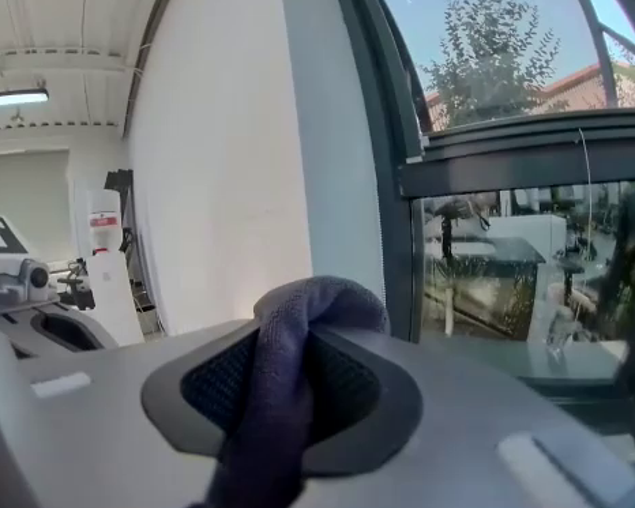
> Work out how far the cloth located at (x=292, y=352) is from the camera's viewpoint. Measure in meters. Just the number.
0.092
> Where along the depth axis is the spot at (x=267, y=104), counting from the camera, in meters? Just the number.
0.244
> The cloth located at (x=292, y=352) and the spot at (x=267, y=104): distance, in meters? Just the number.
0.308
